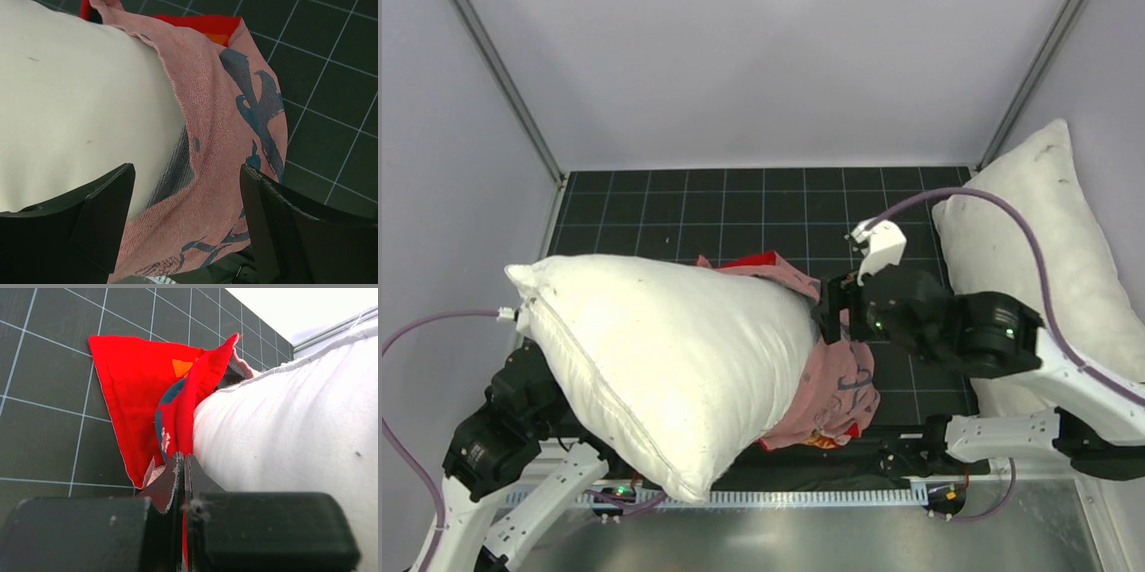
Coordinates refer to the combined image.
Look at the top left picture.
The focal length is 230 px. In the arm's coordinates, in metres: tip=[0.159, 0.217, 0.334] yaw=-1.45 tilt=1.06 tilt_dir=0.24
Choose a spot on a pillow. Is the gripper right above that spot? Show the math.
Pillow: at (77, 107)
Where the gripper would land: (220, 177)
Error right in the image ~ -0.104 m
Error up in the image ~ 0.057 m
Image right, in the arm's axes = (cos(yaw), sin(yaw)) = (cos(-1.45), sin(-1.45)) = (0.121, -0.993)
Image up, in the arm's axes = (-sin(yaw), cos(yaw)) = (0.993, 0.121)
Move = error right * image right + error up * image up = -0.104 * (0.121, -0.993) + 0.057 * (0.993, 0.121) = (0.044, 0.110) m
Target = tip + move = (0.159, 0.217) + (0.044, 0.110) = (0.203, 0.327) m
Length of the move = sqrt(0.044**2 + 0.110**2) = 0.118 m
Lined up (within 0.02 m)? 0.118 >= 0.02, so no
